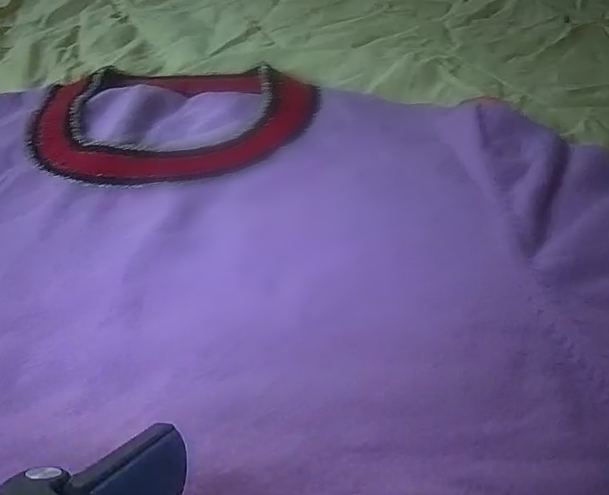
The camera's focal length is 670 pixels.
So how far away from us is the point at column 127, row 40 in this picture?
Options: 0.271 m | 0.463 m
0.463 m
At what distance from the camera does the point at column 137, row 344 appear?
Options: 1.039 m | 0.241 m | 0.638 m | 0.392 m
0.241 m
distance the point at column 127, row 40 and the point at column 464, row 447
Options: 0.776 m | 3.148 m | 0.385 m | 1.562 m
0.385 m
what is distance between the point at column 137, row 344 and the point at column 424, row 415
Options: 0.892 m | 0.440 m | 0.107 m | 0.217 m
0.107 m
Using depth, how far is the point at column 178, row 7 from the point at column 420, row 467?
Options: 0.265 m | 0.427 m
0.427 m
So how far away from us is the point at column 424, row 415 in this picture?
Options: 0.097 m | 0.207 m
0.207 m
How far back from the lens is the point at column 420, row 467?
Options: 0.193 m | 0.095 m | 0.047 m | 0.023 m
0.193 m
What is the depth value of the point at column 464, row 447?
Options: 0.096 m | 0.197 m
0.197 m
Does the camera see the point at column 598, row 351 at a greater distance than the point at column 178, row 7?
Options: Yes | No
No
